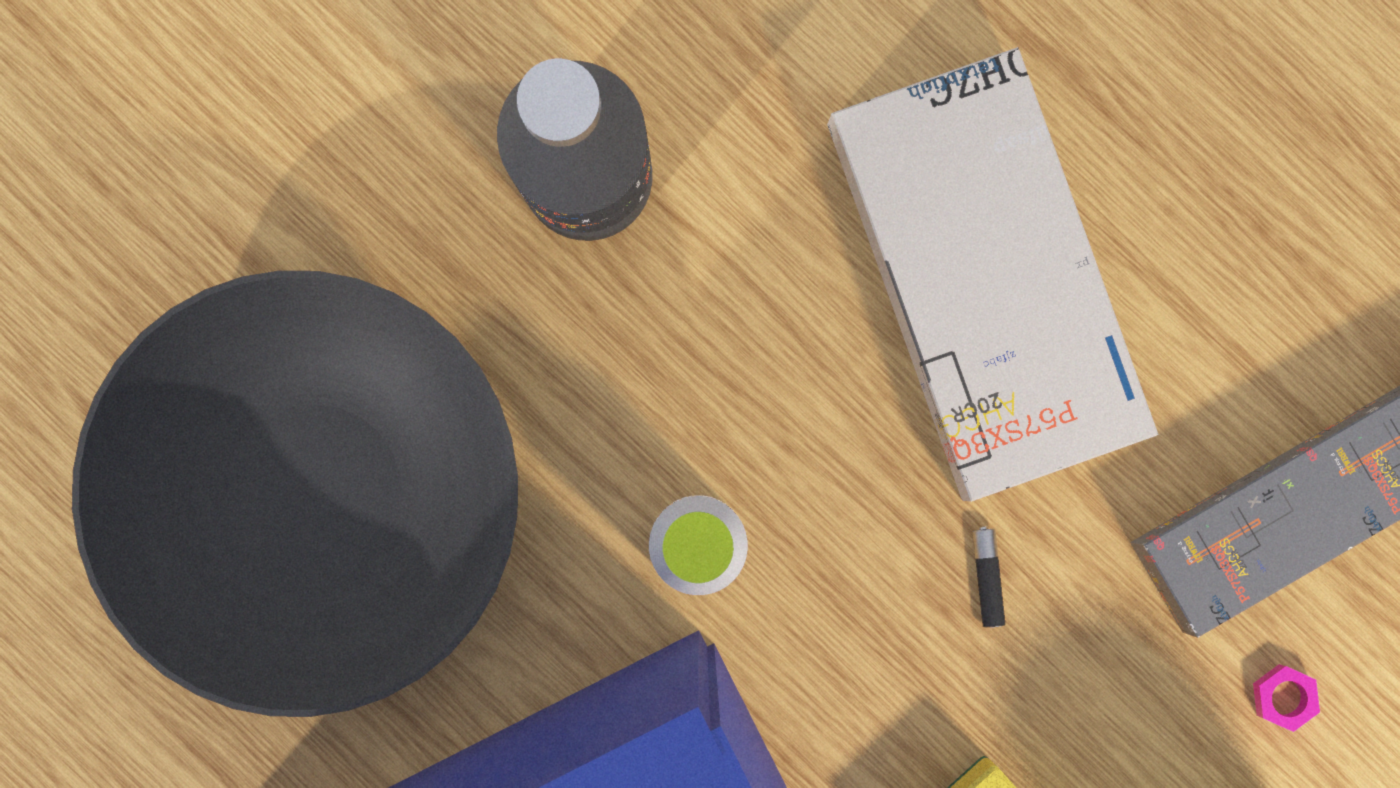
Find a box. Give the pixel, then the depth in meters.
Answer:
(991, 275), 1.091 meters

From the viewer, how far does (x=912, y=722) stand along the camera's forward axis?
112.3 cm

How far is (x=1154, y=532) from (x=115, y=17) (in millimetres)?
527

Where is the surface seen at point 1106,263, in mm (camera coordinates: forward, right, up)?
(1130, 186, 60)

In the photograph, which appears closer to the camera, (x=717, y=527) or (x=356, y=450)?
(x=717, y=527)

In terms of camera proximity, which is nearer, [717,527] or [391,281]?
[717,527]

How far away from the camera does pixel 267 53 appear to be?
1133 mm

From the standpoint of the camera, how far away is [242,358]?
1112 mm

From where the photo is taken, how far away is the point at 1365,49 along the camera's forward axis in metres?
1.13

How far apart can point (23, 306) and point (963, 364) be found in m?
0.43

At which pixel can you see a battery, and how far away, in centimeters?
[989,577], 111.5 centimeters

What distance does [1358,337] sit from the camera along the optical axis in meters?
1.13

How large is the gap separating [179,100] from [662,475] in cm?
28.0

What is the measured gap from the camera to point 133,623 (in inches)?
42.34

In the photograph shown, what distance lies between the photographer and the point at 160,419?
1106mm

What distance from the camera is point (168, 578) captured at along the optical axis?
3.622 feet

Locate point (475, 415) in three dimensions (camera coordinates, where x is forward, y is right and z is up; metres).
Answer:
(1.094, -0.099, -0.010)

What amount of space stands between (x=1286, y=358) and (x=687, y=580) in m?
0.30
